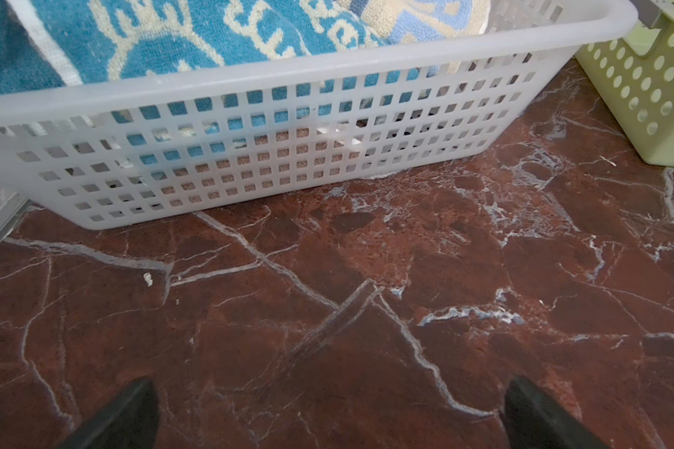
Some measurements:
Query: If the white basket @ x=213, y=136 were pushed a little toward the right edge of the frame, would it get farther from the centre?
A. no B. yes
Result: A. no
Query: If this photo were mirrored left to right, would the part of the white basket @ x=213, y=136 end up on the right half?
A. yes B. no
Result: A. yes
